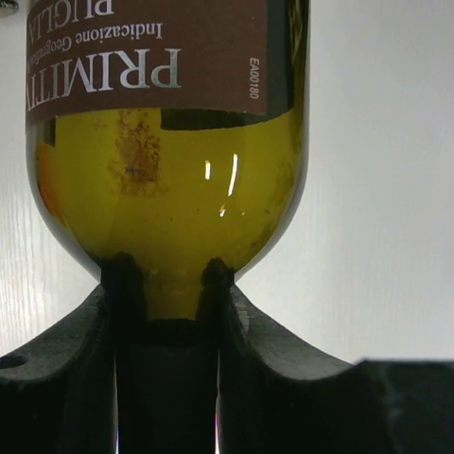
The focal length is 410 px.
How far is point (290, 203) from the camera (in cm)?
11.0
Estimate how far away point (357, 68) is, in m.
0.321
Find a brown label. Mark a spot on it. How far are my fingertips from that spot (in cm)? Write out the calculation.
Where the fingertips would meet: at (168, 279), depth ≈ 14.9 cm
Brown label: at (121, 52), depth ≈ 9.0 cm
Forward = object depth - fingertip depth = 9.0 - 14.9 = -5.9 cm
Right of the fingertips ≈ -1.0 cm
Down from the fingertips ≈ -5.7 cm
Distance = sqrt(forward^2 + right^2 + down^2) = sqrt((-5.9)^2 + (-1.0)^2 + (-5.7)^2) = 8.3 cm
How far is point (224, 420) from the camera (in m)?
0.112
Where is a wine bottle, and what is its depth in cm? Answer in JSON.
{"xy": [165, 78], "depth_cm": 9.0}
